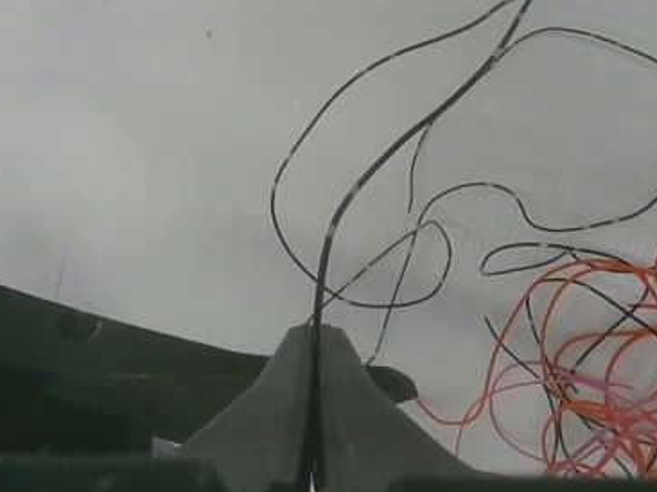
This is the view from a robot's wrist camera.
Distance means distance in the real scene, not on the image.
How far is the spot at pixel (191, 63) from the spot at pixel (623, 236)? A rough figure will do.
about 30 cm

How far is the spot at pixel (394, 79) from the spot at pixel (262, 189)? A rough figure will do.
about 11 cm

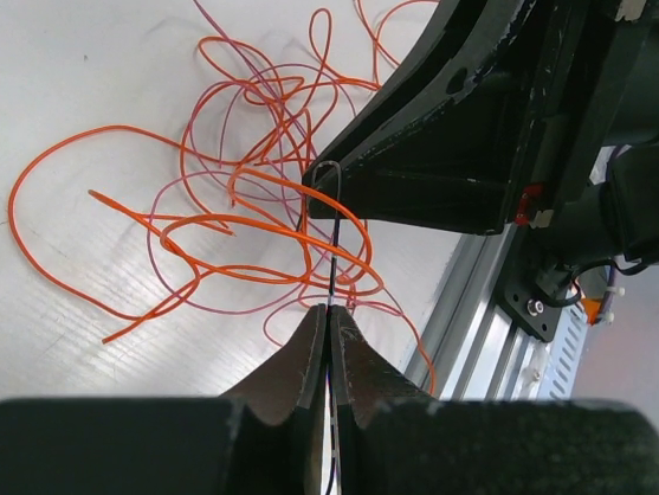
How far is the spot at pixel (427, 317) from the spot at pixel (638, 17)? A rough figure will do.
about 23 cm

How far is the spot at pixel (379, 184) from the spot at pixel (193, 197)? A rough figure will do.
about 12 cm

